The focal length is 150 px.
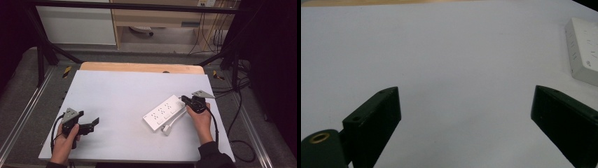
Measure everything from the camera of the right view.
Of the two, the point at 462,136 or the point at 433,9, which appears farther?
the point at 433,9

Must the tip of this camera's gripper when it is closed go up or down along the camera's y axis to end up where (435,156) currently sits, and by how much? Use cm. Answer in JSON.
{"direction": "down", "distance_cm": 5.9}

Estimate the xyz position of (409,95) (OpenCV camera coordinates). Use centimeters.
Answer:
(-4.8, 1.4, 18.2)

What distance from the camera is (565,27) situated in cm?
36.4

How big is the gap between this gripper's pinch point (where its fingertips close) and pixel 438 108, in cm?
6.7

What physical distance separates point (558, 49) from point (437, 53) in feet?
0.780

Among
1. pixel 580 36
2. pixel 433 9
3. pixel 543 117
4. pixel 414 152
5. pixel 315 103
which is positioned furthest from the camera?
pixel 433 9

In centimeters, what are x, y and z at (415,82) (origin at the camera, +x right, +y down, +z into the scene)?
(-4.5, -0.2, 19.7)

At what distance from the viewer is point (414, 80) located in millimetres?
200

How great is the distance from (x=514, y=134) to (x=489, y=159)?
1.63 inches

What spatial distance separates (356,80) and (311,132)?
7.0cm

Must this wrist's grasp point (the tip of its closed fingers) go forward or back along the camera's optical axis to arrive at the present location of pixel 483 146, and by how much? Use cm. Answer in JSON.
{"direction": "forward", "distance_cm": 3.6}

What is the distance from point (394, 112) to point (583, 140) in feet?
0.303

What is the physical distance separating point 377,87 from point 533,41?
0.975 ft

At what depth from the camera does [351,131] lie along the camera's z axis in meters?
0.060

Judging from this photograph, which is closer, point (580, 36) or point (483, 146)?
point (483, 146)

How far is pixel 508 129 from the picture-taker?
0.164 meters

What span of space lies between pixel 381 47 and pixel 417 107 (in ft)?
0.426

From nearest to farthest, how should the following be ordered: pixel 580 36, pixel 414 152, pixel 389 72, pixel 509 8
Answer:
pixel 414 152
pixel 389 72
pixel 580 36
pixel 509 8

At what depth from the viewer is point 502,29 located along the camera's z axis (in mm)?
327

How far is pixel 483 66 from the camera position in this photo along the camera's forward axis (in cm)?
23.5

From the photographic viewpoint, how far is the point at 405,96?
180 mm

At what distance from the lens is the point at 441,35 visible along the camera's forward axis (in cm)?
28.2

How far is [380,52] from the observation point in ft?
0.757

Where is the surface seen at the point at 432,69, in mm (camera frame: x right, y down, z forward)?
(-25, -21, 217)

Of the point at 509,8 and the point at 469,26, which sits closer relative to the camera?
the point at 469,26

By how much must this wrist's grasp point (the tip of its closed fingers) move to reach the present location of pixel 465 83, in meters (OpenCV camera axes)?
(0.012, -0.008, 0.092)
